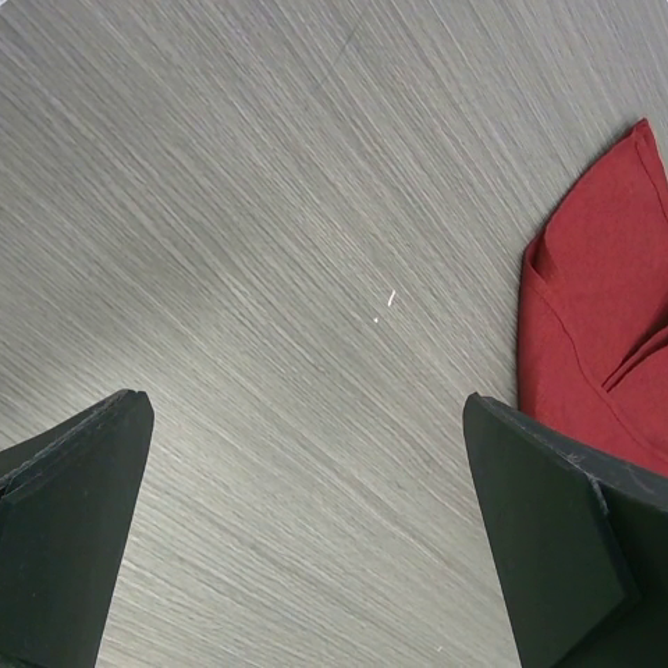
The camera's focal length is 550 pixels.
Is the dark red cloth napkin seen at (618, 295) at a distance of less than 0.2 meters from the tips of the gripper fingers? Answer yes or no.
No.

